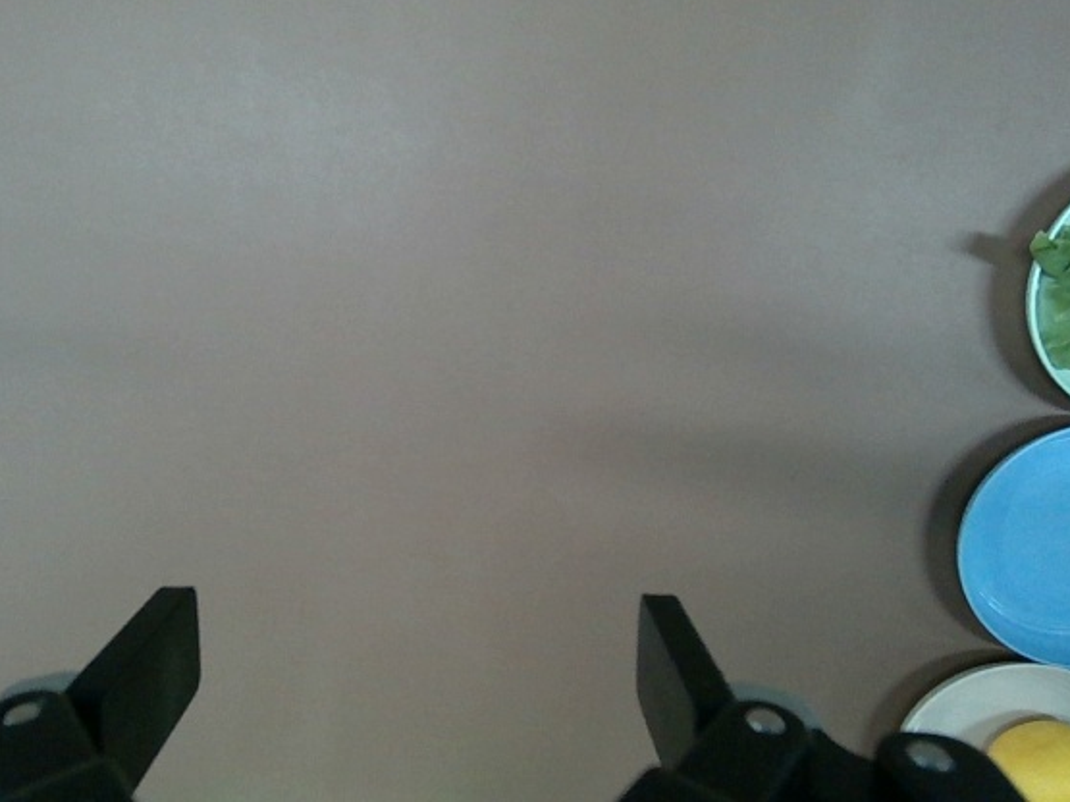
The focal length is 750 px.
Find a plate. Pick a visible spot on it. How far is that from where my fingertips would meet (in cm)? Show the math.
Where the fingertips would meet: pixel (419, 630), depth ≈ 16.4 cm
Plate: pixel (1020, 523), depth ≈ 57.2 cm
Forward = object depth - fingertip depth = 57.2 - 16.4 = 40.8 cm
Right of the fingertips ≈ 43.8 cm
Down from the fingertips ≈ 7.4 cm
Total distance = √(forward² + right² + down²) = √(40.8² + 43.8² + 7.4²) = 60.3 cm
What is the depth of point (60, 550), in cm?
65.4
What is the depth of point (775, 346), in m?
0.577
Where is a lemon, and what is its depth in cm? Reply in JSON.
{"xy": [1032, 752], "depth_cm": 58.4}
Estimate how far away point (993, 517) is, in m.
0.571
